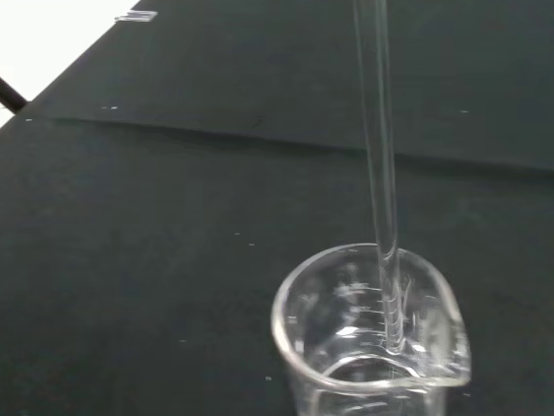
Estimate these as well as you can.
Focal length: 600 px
Of pixel <442, 60> and the rod at <376, 149>, which is a longer way from the camera? pixel <442, 60>
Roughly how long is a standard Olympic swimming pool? 50 metres
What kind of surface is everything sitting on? It's a dark, nearly black surface with a crease or seam running across it.
Check if pixel <215, 390> is closer to camera than pixel <127, 192>. (Y/N) Y
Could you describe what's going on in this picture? A clear beaker with a pouring lip stands near the bottom of the view, with a transparent rod reaching down into it from above. Both are over a dark, nearly black surface with a few pale specks on it. A bright white area shows in the upper left corner.
What is the Euclidean distance between pixel <287, 285> and pixel <442, 60>? Answer in mm. 343 millimetres
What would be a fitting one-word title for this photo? Stirring
